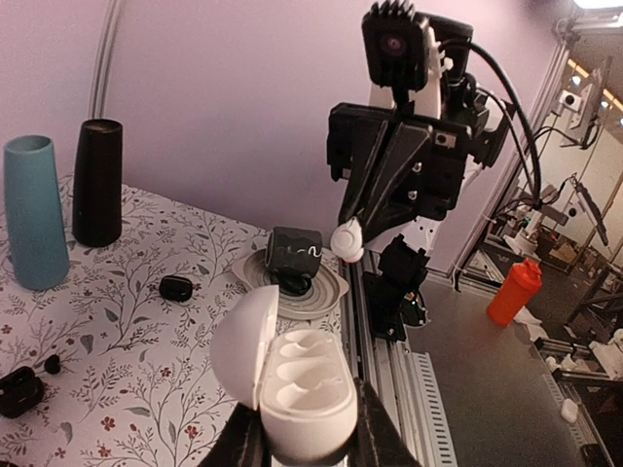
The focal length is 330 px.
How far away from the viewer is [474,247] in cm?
79.7

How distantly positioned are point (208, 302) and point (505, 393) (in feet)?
1.873

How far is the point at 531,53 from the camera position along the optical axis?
0.576 m

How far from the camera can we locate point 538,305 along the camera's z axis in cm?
276.8

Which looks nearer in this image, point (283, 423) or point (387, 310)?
point (283, 423)

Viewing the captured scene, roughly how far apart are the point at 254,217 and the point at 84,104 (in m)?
0.522

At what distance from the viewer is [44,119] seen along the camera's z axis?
0.520 meters

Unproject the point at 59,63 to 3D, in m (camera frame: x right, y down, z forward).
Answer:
(-0.519, -0.345, 0.500)

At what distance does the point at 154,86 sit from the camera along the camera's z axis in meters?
0.675

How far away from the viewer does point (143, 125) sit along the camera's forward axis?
0.719m

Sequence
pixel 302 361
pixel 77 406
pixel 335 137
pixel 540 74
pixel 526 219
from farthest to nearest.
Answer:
pixel 526 219, pixel 540 74, pixel 77 406, pixel 335 137, pixel 302 361

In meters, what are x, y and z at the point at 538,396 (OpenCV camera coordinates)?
(0.475, 0.346, 0.511)

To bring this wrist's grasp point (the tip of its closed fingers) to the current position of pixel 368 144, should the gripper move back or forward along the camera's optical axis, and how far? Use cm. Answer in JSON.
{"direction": "forward", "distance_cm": 9.7}

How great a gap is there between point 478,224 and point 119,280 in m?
0.805

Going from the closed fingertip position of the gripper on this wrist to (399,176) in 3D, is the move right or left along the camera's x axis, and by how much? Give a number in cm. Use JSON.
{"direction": "right", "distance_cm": 5.0}

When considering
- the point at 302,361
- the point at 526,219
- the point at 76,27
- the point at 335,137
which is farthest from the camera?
the point at 526,219

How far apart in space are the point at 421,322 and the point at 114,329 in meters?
0.558

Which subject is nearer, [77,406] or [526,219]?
[77,406]

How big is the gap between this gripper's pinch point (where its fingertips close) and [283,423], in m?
0.031

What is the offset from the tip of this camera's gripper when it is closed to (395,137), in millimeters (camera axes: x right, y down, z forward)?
(52, -106, 94)

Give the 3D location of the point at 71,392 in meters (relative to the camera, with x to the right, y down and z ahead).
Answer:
(-0.275, 0.190, 0.285)

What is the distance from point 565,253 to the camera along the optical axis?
3.715 meters

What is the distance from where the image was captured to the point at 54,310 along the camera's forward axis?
36.6cm

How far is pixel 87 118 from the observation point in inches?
26.69

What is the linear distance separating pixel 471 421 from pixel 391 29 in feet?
1.792

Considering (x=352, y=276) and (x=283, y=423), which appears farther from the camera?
(x=352, y=276)

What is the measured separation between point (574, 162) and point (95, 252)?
177.26 inches
